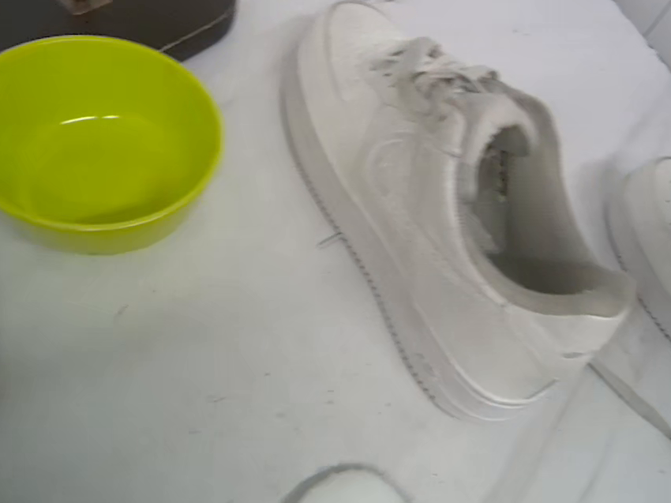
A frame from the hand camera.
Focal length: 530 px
<question>Would a person carrying the green bowl @ (x=84, y=128) over to the white sneaker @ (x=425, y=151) have to move it toward the right or the left side of the photo?</question>
<answer>Right.</answer>
<question>Is the white sneaker narrow enough for fingers limited to a 0.3 metres opening? (yes/no)</question>
<answer>Yes.</answer>
